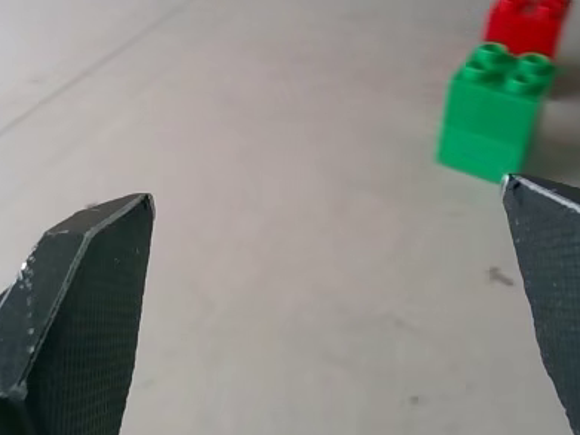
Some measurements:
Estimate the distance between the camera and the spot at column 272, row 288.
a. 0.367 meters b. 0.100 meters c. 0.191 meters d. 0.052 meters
c
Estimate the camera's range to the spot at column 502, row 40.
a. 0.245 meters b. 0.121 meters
a
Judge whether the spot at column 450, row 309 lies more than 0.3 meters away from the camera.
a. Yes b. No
b
